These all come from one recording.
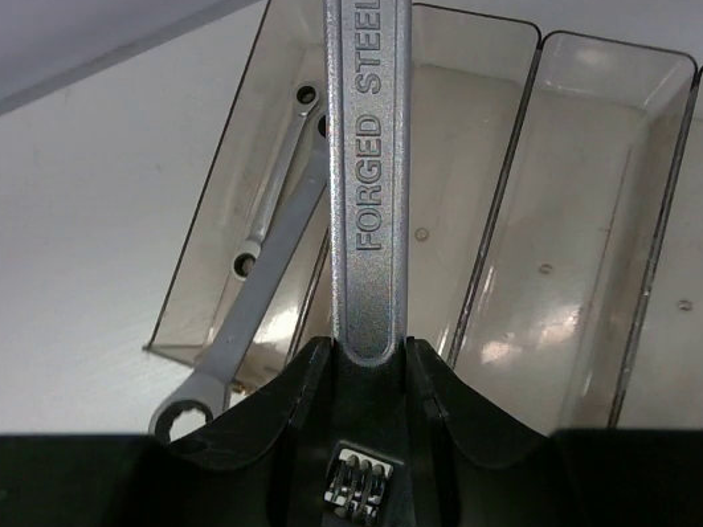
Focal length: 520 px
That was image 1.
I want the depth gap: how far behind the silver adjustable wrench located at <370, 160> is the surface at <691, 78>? Around 4.7 inches
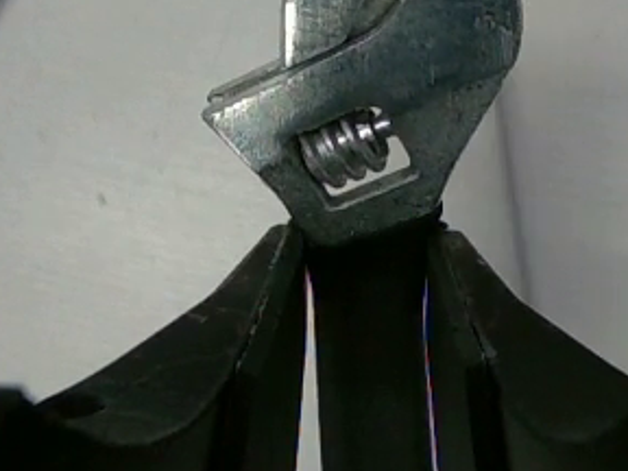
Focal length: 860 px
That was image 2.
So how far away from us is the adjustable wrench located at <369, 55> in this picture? Around 5.0 inches
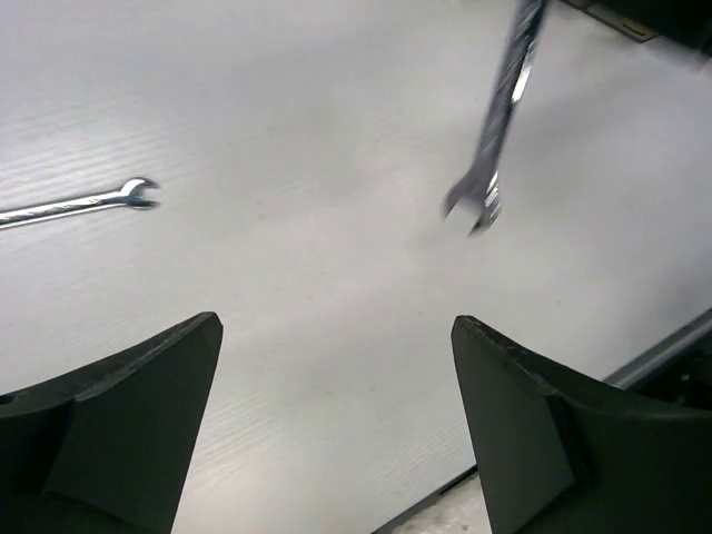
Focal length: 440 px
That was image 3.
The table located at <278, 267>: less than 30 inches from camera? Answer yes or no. Yes
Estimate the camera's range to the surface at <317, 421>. Around 12.8 inches
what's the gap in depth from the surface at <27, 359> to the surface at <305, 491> Around 2.3 inches
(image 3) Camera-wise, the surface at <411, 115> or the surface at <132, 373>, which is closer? The surface at <132, 373>
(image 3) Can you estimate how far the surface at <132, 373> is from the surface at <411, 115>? Around 11.9 inches
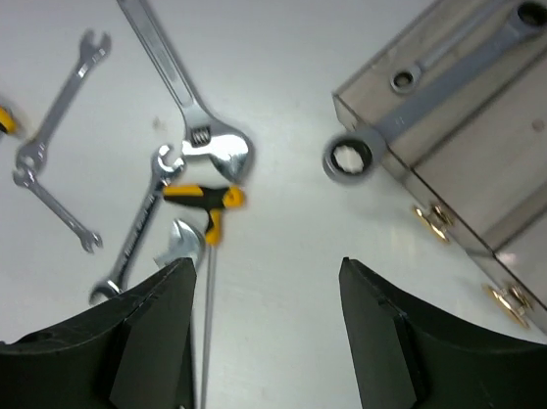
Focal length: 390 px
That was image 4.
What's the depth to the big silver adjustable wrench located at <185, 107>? Around 14.8 inches
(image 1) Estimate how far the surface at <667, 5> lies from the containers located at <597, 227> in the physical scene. Around 6.0 inches
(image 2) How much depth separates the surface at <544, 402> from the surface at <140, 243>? Around 7.1 inches
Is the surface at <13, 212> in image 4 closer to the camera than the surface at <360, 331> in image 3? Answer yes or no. No
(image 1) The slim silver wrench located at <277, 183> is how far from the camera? Around 13.6 inches
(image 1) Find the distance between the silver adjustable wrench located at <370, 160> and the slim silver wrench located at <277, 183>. Around 8.5 inches
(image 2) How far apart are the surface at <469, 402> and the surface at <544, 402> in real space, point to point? Around 0.3 inches
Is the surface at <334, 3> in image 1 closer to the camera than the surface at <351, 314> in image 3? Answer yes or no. Yes
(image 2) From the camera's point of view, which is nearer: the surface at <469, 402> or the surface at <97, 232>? The surface at <469, 402>
